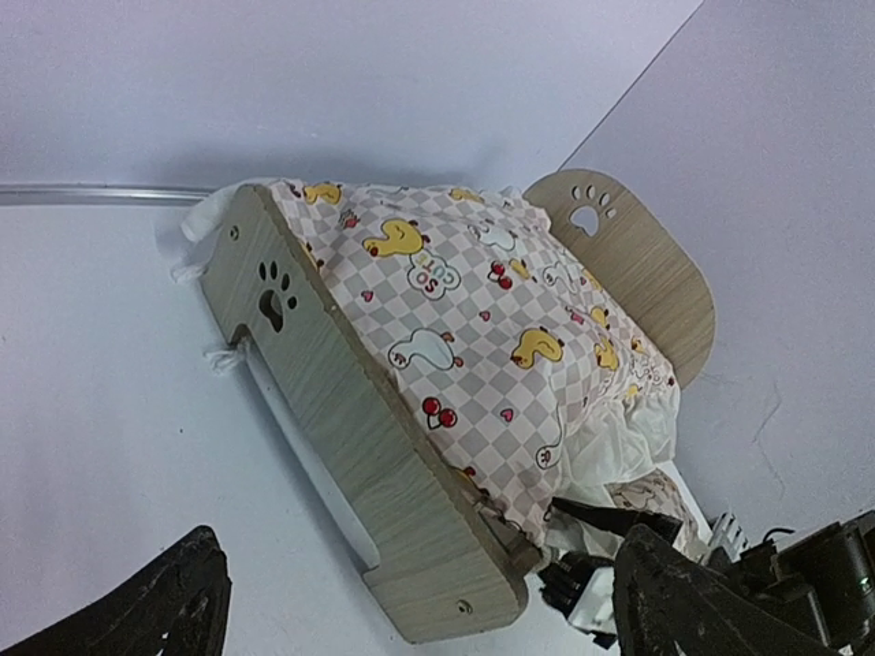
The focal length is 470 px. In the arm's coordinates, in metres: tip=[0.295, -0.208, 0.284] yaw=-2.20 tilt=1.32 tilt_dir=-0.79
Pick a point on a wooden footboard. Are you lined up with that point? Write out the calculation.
Wooden footboard: at (445, 581)
Where the gripper would land if it went straight down: (219, 644)
Gap right in the image ≈ 0.123 m
Gap up in the image ≈ 0.056 m
Image right, in the arm's axes = (cos(yaw), sin(yaw)) = (cos(-2.20), sin(-2.20)) = (-0.589, -0.808)
Image up, in the arm's axes = (-sin(yaw), cos(yaw)) = (0.808, -0.589)
Move = gap right * image right + gap up * image up = 0.123 * (-0.589, -0.808) + 0.056 * (0.808, -0.589) = (-0.027, -0.132) m
Target = tip + move = (0.295, -0.208) + (-0.027, -0.132) = (0.268, -0.340) m
Length of the move = sqrt((-0.027)^2 + (-0.132)^2) = 0.135 m
Lined up (within 0.02 m)? 0.135 >= 0.02, so no
